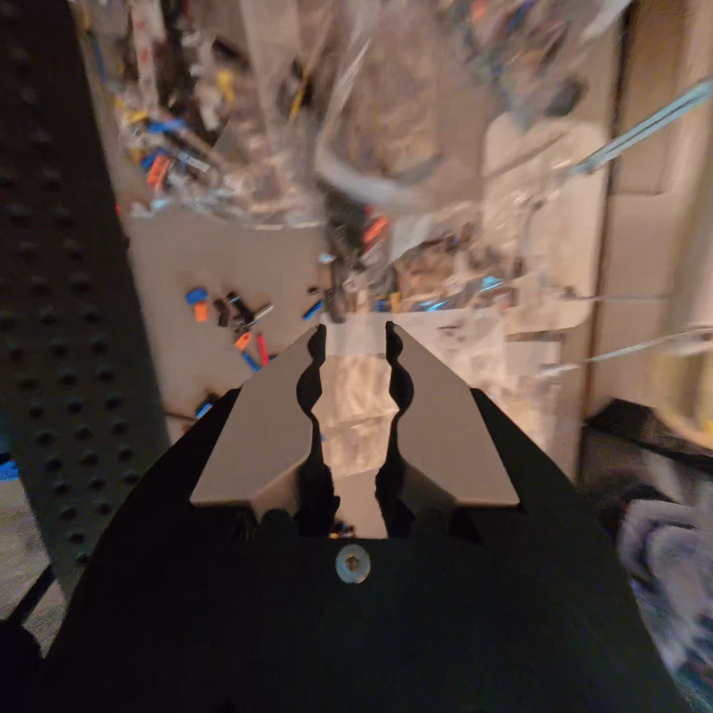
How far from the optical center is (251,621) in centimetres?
4.3

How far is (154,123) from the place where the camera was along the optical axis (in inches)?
8.37

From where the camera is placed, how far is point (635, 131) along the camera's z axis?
0.26 metres

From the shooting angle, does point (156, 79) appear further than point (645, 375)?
No

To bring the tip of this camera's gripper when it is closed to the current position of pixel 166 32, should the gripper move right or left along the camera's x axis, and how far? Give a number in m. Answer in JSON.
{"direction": "left", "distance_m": 0.130}

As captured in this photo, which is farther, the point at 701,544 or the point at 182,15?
the point at 701,544

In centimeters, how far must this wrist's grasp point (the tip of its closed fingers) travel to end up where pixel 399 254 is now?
11.2

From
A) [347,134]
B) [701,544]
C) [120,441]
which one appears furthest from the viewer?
[701,544]

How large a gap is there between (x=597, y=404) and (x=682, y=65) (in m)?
0.43

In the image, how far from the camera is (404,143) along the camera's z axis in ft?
0.91

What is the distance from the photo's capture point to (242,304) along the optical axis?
0.26 metres

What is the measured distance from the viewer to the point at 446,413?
85mm

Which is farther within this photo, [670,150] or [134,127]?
[670,150]

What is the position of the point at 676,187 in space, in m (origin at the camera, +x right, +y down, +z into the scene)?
(0.426, -0.225, 0.397)

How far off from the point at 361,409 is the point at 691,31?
23.31 inches

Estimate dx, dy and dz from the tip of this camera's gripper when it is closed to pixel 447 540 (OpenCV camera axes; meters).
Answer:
(0.016, 0.047, -0.100)

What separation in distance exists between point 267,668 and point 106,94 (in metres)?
0.32

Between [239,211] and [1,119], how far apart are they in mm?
137

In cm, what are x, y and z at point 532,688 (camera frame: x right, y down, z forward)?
(2.2, 4.2, 3.8)

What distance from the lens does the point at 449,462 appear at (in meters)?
0.07

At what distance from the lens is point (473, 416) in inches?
3.29

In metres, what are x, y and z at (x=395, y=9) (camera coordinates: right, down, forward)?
(0.033, -0.293, 0.252)

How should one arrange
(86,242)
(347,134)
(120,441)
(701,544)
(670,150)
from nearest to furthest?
(86,242) < (120,441) < (347,134) < (701,544) < (670,150)

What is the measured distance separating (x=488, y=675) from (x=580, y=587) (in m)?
0.02

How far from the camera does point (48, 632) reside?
3.031ft

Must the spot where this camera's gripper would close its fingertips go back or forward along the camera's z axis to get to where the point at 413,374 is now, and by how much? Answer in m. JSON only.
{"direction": "back", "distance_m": 0.052}

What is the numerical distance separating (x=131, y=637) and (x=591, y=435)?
1.726 feet
